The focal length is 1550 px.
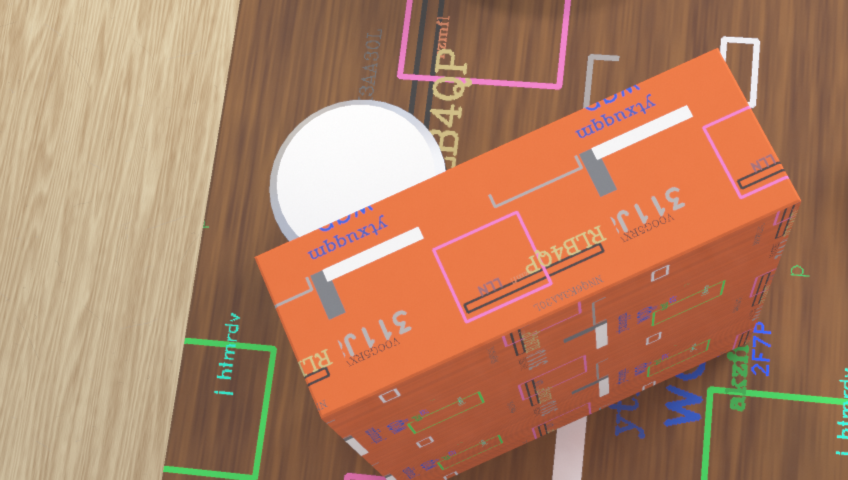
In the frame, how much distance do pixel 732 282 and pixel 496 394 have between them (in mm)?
98

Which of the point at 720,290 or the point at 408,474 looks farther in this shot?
the point at 408,474

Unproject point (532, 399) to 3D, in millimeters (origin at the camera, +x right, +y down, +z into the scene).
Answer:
(44, 64, 621)

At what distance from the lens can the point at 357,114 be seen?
0.644 metres

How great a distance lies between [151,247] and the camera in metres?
1.429

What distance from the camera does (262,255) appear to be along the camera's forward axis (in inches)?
20.56

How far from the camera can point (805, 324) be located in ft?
2.322

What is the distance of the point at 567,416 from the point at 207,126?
2.737 feet

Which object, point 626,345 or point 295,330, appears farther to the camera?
point 626,345

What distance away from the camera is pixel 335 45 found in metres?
0.775

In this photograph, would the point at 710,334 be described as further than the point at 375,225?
Yes

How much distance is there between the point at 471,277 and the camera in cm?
51.1

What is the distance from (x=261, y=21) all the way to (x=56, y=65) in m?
0.762

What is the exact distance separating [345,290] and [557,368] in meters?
0.109

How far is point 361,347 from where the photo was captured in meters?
0.509

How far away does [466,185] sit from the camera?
0.521 m

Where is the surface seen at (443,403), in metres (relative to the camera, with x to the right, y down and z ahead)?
(0.007, 0.059, 0.560)
